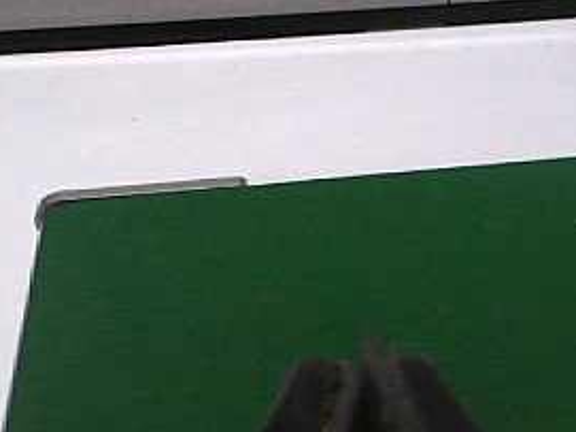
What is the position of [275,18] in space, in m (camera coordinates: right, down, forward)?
(-0.007, -0.110, 0.580)

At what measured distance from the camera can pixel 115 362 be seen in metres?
0.35

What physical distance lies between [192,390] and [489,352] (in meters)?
0.10

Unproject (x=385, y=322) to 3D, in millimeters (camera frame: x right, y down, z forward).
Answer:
(33, 36, 349)

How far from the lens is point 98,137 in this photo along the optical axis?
1.738 ft

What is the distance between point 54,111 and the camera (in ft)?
1.79

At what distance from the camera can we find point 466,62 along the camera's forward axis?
1.808 ft

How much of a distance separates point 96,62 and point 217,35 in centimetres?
6.9

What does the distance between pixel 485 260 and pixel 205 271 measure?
0.10 metres

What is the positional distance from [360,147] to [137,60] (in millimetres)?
142

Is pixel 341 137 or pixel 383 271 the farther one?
pixel 341 137

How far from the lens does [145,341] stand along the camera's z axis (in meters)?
0.35

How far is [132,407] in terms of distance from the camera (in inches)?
13.19

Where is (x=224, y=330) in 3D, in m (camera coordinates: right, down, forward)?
(-0.021, 0.038, 0.353)

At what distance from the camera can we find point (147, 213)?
1.288 feet

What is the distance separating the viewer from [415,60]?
1.823 ft

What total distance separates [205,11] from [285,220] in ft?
0.74

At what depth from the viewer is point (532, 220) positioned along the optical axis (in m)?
0.38

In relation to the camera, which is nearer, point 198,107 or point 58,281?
point 58,281

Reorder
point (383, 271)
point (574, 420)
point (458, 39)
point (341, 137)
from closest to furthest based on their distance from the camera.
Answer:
point (574, 420) → point (383, 271) → point (341, 137) → point (458, 39)

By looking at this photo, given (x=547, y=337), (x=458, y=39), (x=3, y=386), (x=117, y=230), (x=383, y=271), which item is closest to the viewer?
(x=547, y=337)

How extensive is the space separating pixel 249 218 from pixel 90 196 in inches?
2.44

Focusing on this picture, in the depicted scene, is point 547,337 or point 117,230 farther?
point 117,230
